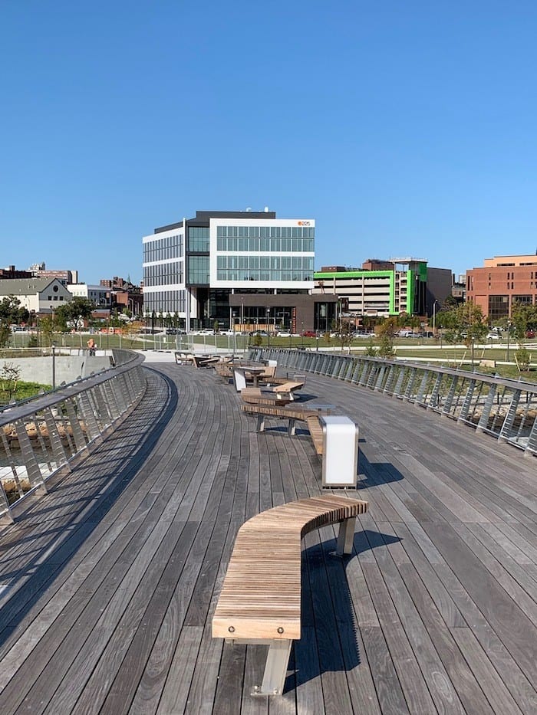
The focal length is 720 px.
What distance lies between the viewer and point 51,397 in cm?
809

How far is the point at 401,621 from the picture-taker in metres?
4.21

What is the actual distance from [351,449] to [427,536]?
1.71m

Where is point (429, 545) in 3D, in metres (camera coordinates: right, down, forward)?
(1.27, 1.49, 5.67)

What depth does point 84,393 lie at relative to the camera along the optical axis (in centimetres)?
970

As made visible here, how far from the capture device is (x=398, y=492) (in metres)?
7.47

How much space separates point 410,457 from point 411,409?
227 inches

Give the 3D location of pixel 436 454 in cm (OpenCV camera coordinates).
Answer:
(227, 132, 970)

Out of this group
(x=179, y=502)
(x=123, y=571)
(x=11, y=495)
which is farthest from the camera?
(x=11, y=495)

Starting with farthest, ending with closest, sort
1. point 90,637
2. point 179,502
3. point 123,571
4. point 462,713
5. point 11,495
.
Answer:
point 11,495, point 179,502, point 123,571, point 90,637, point 462,713

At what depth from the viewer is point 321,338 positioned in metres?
73.4

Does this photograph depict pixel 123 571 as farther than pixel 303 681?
Yes

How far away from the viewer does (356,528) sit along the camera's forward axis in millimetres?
6164

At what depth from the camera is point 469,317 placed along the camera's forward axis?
157 ft

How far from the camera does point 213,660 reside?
369 cm

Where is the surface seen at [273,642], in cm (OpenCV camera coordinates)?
(2, 129, 324)

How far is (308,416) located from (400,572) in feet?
17.0

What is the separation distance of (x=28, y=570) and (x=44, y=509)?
1.68m

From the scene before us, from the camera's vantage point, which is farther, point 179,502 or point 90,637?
point 179,502

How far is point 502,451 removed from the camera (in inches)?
393

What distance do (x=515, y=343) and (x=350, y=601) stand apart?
65187mm

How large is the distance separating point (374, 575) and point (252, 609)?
6.32 feet
